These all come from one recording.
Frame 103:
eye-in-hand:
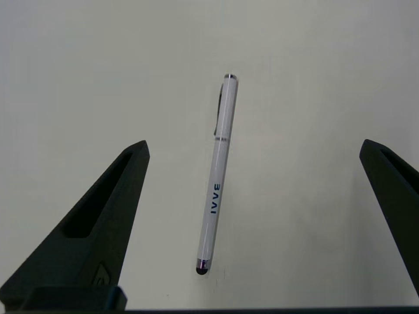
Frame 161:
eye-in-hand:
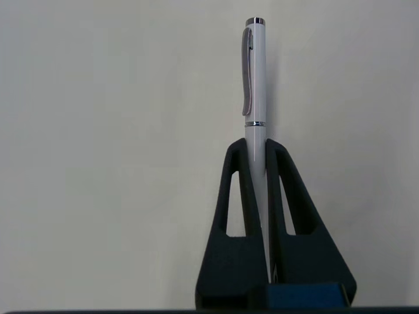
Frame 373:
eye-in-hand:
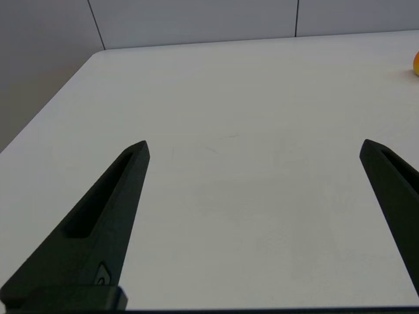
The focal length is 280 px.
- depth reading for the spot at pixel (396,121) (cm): 32
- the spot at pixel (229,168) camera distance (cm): 29
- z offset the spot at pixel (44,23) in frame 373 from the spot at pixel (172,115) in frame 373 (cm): 20
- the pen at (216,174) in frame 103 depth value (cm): 20
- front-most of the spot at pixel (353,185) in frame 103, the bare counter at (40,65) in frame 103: spot at pixel (353,185) in frame 103
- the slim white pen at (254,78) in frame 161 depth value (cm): 13
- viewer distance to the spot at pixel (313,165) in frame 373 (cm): 28
